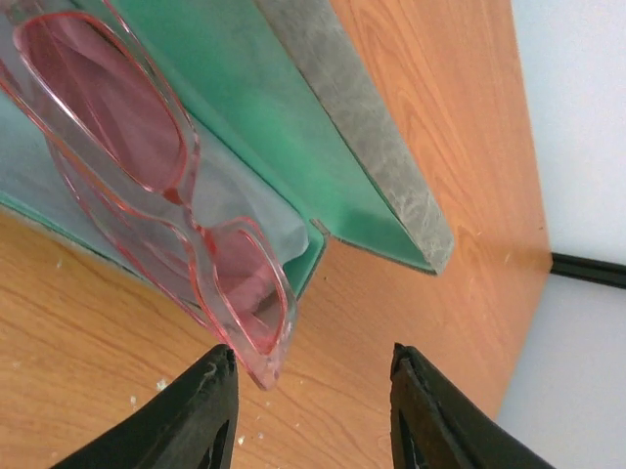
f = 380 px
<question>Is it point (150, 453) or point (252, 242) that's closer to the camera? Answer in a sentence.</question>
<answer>The closer one is point (150, 453).</answer>
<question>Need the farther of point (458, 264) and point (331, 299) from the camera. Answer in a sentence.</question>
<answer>Point (458, 264) lies farther out.</answer>
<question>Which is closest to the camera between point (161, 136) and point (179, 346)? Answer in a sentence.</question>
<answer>It looks like point (161, 136) is nearer.</answer>
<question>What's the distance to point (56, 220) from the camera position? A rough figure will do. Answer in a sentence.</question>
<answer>It's roughly 116 millimeters from the lens.</answer>
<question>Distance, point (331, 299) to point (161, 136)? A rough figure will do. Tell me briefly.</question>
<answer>148 millimeters or so.</answer>
